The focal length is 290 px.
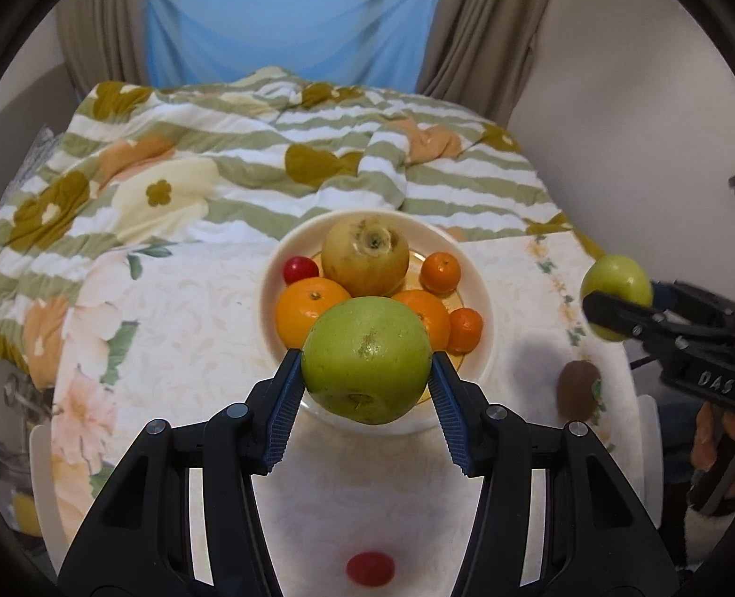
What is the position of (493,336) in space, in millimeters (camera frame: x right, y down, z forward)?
(104, 32, 223)

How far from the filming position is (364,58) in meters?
0.991

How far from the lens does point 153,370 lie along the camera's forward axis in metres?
0.192

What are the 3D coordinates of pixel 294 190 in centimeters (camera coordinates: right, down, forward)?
(-15.6, -23.0, 57.5)

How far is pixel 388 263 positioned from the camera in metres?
0.214

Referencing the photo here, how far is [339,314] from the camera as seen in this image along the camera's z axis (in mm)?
108

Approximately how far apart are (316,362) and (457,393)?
0.162ft

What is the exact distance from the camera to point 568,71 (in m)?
0.612

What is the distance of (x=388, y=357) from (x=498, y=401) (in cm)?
18.5

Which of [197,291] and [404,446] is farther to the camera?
[197,291]

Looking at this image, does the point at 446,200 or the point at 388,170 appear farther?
the point at 446,200

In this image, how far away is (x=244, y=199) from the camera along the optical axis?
1.787 feet

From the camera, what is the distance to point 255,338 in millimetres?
226

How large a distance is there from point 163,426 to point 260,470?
0.032m

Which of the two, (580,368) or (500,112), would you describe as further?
(500,112)

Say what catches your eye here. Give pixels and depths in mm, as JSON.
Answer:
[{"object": "flowered tablecloth", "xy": [182, 324], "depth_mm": 218}, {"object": "red cherry tomato", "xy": [301, 270], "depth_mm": 222}, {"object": "brown kiwi", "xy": [580, 389], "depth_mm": 207}, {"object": "green apple", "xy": [367, 360], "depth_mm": 96}, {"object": "yellowish pear", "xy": [366, 255], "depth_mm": 209}, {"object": "bowl", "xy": [484, 295], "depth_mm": 246}]

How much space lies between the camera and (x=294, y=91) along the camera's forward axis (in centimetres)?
77.5

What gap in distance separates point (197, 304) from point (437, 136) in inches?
30.98
